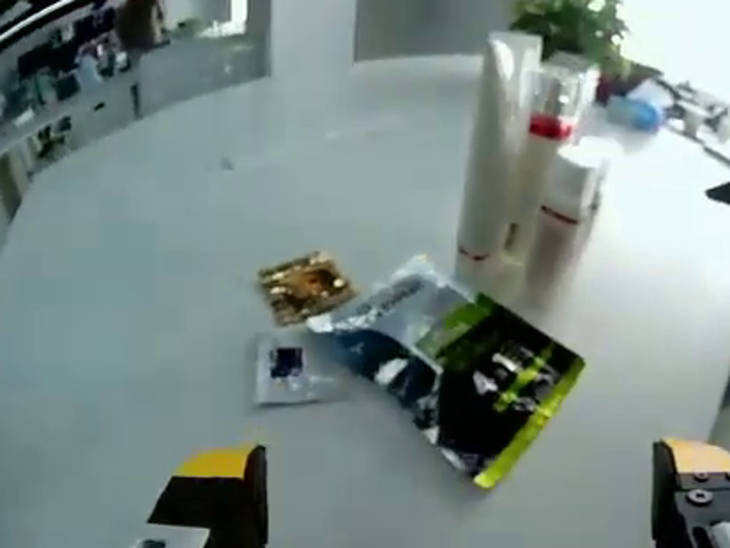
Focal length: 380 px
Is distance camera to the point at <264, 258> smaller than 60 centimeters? yes
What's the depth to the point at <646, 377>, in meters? 0.202 meters
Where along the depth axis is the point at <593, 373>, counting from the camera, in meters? 0.213 meters
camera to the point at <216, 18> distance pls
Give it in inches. 150.6 inches
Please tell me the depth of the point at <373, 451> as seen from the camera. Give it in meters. 0.190 meters
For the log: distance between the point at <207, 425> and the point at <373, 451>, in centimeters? 10.5 centimeters
